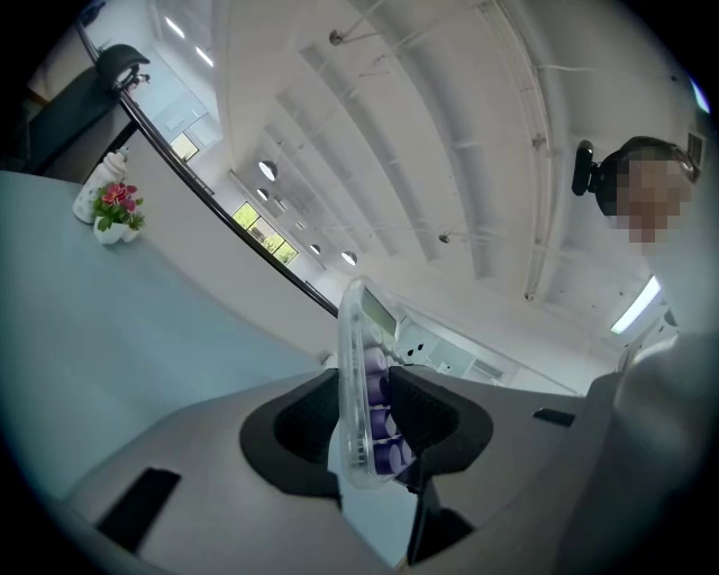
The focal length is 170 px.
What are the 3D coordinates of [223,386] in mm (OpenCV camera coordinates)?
(-295, 216, 270)

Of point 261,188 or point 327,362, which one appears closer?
point 327,362

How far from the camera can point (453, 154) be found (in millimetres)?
1788

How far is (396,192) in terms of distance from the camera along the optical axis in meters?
3.074

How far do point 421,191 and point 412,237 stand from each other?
4.161ft

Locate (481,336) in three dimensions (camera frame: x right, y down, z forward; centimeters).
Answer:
(222.6, 94.1, 270.4)

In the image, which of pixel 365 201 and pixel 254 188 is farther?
pixel 254 188

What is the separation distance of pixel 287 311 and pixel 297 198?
582.6 centimetres

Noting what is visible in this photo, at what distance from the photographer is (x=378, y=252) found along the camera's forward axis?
5286 millimetres

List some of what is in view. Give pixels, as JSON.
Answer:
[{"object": "calculator", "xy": [356, 338]}]

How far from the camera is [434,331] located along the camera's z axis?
4.828 meters

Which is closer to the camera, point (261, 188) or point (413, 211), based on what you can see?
point (413, 211)

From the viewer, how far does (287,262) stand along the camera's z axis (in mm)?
6212

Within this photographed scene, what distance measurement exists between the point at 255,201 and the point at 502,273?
7087 mm

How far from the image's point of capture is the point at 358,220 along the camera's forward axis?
458.3 cm

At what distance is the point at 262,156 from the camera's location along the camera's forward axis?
12.874 ft

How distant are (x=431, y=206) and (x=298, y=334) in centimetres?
316.1

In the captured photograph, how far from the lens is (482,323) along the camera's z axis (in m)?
2.797
